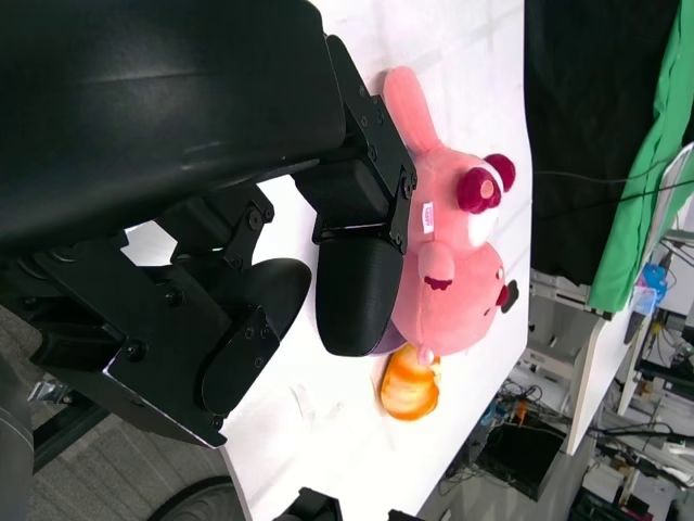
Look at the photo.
How far from the camera would you say the spot at (282,77) is? I need it in inches. Digits only.
Answer:
2.9
How much farther away does the spot at (662,183) sit than the spot at (425,227)? I need it in inches. Digits only.
Answer:
23.0
How far from the camera would you say the spot at (291,455) is? I need it in inches. Digits only.
Answer:
15.9
What's the straight distance from the spot at (282,395) over to the spot at (523,445)? I need it in inches. Digits only.
Answer:
105.4
Of the spot at (282,395) and the spot at (523,445), is the latter farther from the camera? Yes or no?
Answer:
Yes
Could you check if the spot at (185,415) is closer to the camera than 1.7 inches? Yes or no?
Answer:
No
